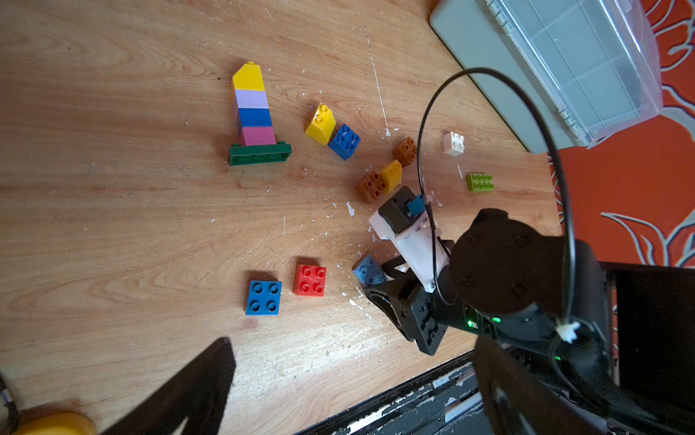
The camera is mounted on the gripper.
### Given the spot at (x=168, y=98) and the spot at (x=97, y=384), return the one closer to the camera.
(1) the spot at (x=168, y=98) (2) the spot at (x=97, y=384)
2

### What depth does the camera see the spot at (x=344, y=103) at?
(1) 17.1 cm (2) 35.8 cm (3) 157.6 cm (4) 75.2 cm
2

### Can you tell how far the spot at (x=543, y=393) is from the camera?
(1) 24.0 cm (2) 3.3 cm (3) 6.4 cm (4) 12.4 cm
3

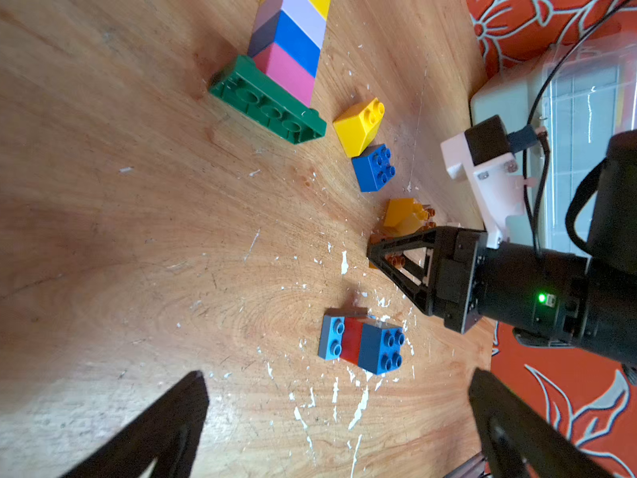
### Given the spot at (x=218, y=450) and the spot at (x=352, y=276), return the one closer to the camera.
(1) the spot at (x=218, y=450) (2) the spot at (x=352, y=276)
1

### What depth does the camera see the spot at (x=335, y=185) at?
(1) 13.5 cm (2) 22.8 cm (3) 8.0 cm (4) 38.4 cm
2

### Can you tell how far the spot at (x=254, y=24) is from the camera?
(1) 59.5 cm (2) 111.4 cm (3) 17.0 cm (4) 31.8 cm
3

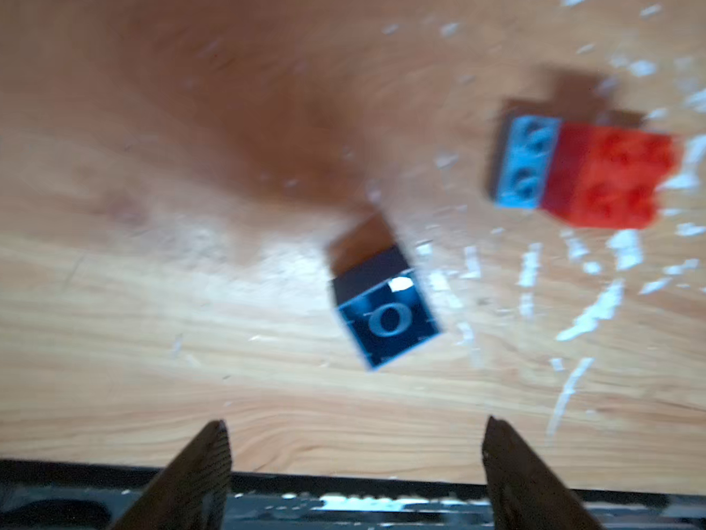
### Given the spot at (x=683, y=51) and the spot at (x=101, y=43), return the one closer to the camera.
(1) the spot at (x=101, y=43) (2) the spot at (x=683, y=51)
1

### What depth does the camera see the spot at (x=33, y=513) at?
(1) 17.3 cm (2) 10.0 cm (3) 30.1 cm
1

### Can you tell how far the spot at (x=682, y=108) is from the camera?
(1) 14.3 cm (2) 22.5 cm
1

